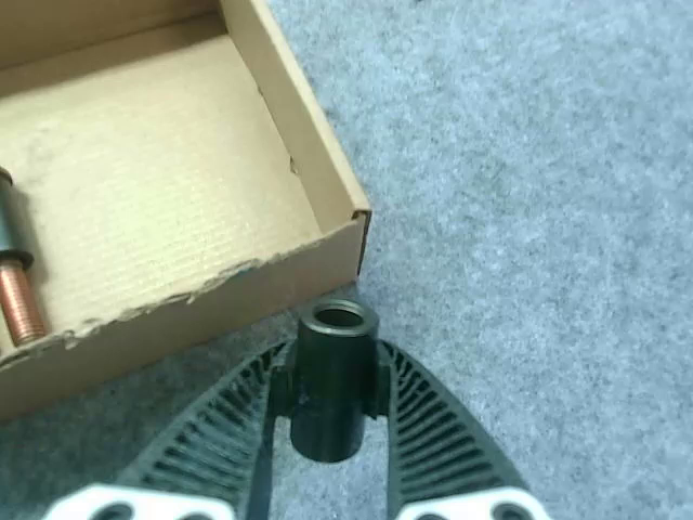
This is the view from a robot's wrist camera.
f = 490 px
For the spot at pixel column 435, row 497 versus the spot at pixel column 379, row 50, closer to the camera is the spot at pixel column 435, row 497.
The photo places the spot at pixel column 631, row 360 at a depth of 7 inches.
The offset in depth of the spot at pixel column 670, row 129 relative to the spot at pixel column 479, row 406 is 2 inches.
